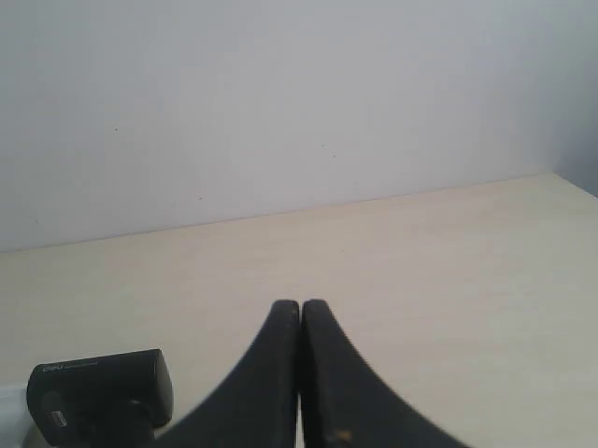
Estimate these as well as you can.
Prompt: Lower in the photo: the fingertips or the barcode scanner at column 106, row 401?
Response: the barcode scanner at column 106, row 401

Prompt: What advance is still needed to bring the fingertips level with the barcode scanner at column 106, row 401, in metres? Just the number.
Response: 0.168

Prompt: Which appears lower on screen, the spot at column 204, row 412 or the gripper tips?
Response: the spot at column 204, row 412

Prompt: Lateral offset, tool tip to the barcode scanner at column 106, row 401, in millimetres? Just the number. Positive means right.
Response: -137

